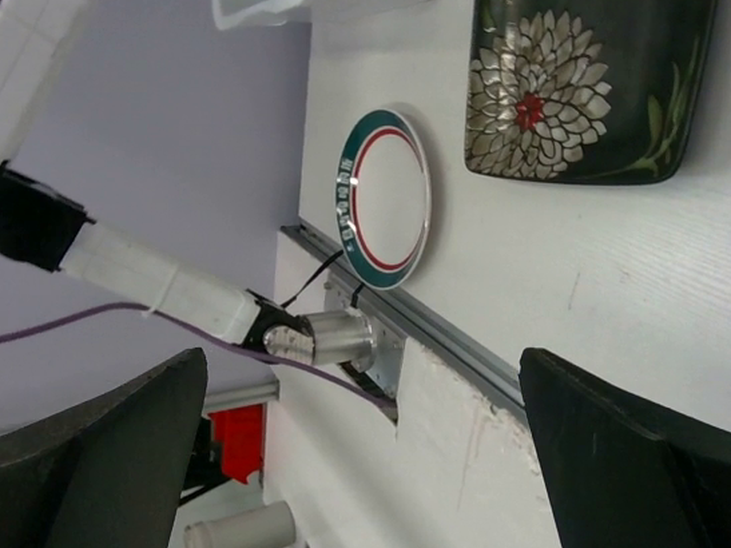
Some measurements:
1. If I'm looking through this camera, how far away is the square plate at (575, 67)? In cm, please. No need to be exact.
36 centimeters
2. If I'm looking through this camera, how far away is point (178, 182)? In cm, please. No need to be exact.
78 centimeters
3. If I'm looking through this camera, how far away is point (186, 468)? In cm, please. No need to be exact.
13 centimeters
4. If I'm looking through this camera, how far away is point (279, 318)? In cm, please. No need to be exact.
58 centimeters
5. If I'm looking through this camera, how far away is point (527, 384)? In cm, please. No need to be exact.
14 centimeters
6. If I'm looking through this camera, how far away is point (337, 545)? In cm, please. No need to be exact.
80 centimeters
